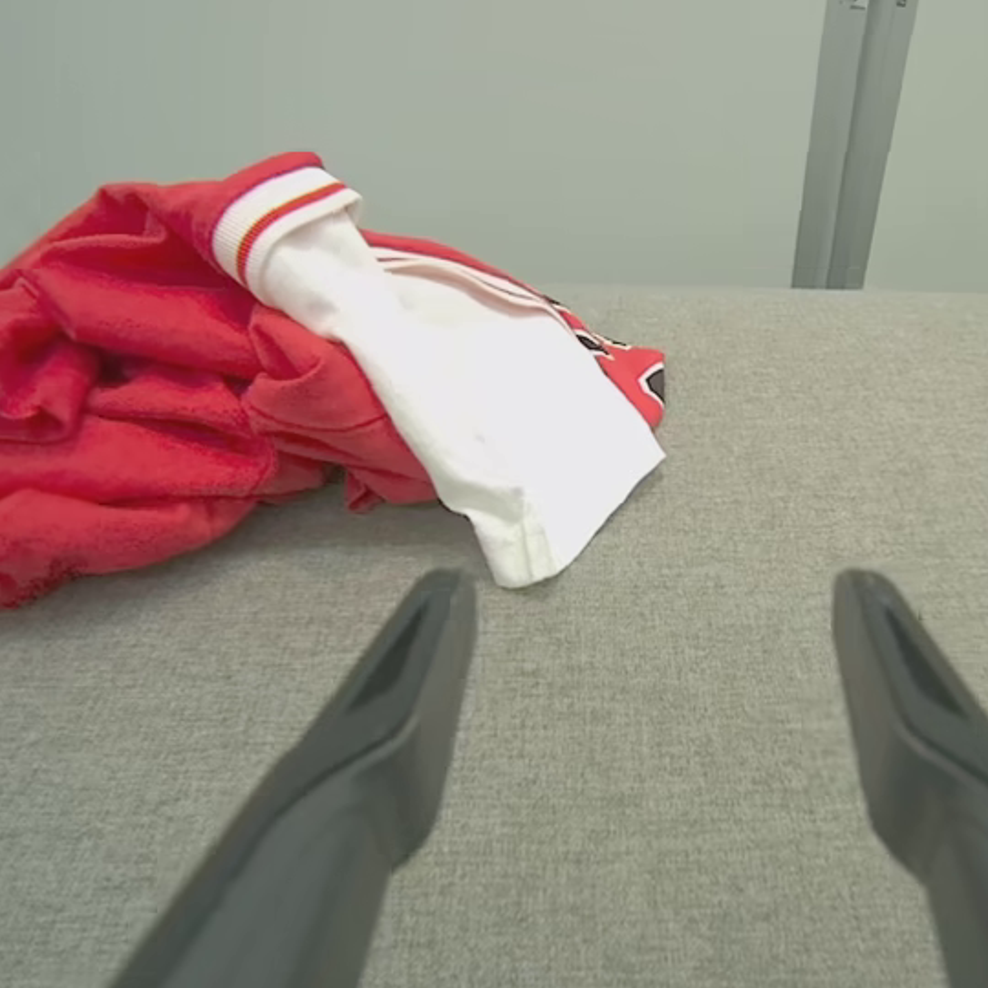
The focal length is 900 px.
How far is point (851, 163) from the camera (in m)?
0.74
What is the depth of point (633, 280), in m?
0.78
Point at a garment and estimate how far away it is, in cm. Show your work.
Pixel: (214, 344)
Endpoints: (127, 185), (164, 557)
Span in pixels = sqrt((164 - 127)**2 + (557 - 185)**2) = 374 px
True span ~ 10.6 cm
Distance = focal length * true span / span in pixels = 900 * 10.6 / 374 = 25.5 cm
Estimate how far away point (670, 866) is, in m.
0.19
